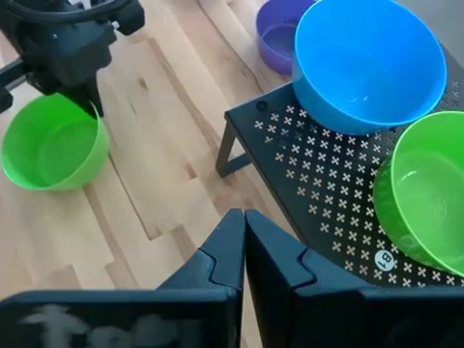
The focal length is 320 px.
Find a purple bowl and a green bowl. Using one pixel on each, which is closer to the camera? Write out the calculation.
Purple bowl: at (276, 30), depth ≈ 48.1 cm
Green bowl: at (55, 140), depth ≈ 39.6 cm
Comparison: 39.6 < 48.1
Closer to the camera: green bowl
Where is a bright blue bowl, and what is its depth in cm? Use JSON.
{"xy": [369, 64], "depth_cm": 28.3}
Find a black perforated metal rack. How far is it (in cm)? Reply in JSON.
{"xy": [315, 163], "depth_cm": 25.4}
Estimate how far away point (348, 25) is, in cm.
26.7
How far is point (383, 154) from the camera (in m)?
0.263
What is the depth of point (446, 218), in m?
0.248
